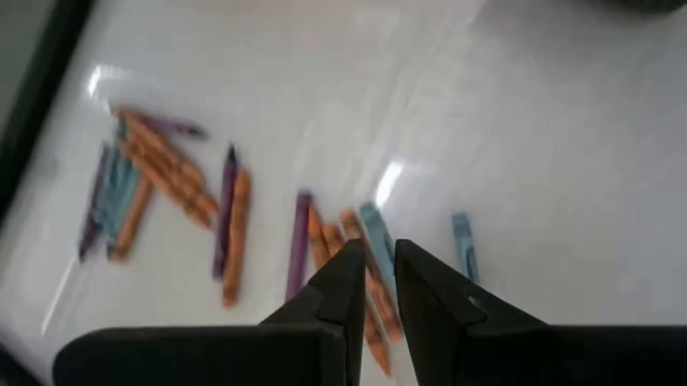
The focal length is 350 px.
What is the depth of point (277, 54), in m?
0.239
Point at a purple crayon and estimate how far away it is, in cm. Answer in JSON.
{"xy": [222, 240], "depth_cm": 22.7}
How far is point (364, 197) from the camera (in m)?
0.211
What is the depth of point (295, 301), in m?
0.067
